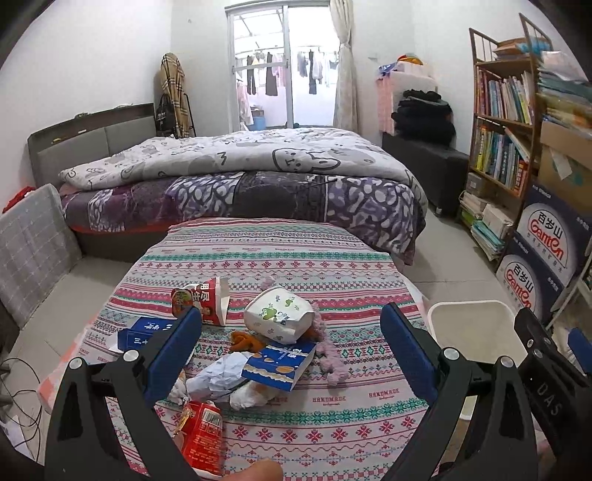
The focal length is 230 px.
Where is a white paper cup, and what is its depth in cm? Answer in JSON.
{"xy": [279, 315], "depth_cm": 29.0}
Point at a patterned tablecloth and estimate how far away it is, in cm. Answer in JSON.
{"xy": [315, 259], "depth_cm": 45.6}
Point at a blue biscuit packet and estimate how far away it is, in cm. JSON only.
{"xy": [281, 365], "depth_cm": 22.2}
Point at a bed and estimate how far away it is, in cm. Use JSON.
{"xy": [241, 174], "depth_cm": 70.8}
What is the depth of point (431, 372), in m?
0.061
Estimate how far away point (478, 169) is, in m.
0.868
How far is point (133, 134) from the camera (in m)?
1.598
